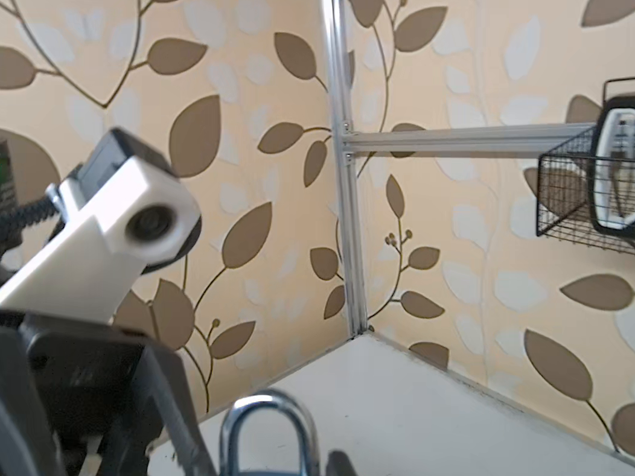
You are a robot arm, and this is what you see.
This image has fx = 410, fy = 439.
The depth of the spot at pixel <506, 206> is 68.2 cm.
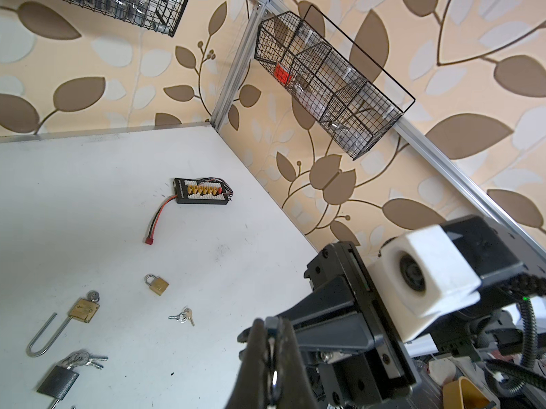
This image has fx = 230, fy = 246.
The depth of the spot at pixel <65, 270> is 38.5 cm.
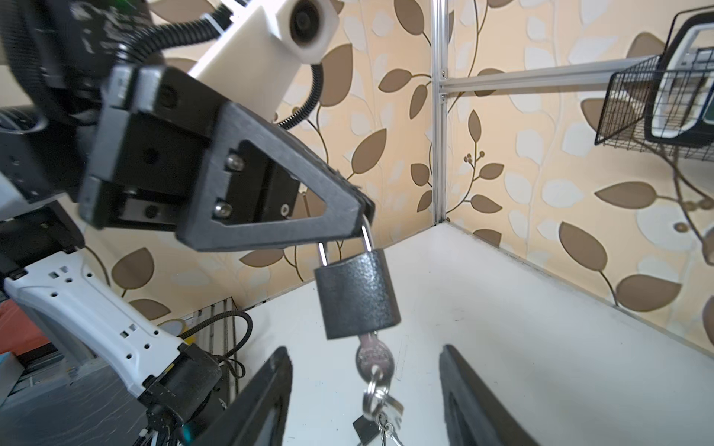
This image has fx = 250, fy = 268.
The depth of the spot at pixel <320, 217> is 10.4 cm.
